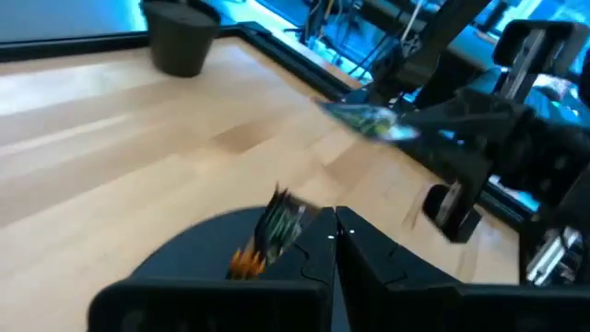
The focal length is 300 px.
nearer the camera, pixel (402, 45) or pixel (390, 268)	Pixel (390, 268)
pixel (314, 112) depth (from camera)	58.8 cm
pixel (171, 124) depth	41.8 cm
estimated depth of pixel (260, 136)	47.2 cm
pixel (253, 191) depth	38.7 cm
